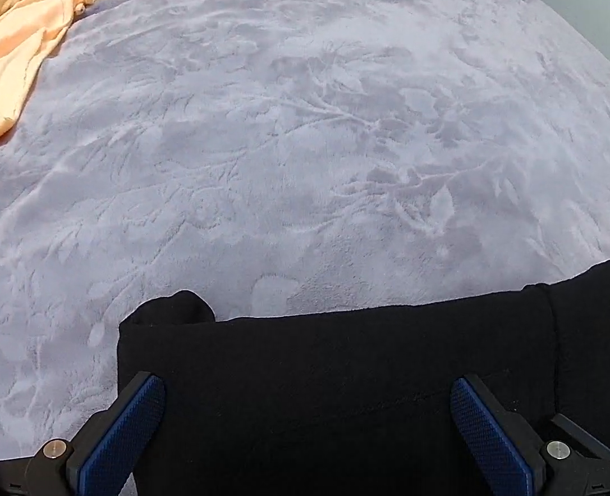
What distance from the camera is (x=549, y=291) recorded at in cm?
14.1

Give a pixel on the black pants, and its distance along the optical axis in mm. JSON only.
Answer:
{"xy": [339, 399], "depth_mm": 114}

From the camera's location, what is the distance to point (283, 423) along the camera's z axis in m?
0.11

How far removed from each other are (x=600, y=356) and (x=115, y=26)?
53.7 centimetres

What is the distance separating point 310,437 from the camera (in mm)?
109

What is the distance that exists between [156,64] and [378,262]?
26.4cm

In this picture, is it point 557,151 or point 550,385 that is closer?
point 550,385

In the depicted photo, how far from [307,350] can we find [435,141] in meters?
0.18

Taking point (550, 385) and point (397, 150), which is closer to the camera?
point (550, 385)

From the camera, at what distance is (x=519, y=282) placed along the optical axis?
17.8 centimetres

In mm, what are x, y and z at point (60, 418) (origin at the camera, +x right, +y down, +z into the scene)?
(-136, 91, 138)

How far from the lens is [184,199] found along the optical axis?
206 mm

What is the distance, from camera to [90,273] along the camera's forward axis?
0.18 metres

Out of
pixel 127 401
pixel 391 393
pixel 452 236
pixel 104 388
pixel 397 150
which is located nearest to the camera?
pixel 127 401

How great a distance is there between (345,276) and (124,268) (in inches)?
5.00

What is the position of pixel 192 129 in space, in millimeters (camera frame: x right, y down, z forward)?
(-81, -87, 232)

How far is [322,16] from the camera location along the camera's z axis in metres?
0.31

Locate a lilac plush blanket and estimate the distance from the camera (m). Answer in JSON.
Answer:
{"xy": [334, 118], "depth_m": 0.238}

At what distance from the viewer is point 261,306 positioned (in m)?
0.17
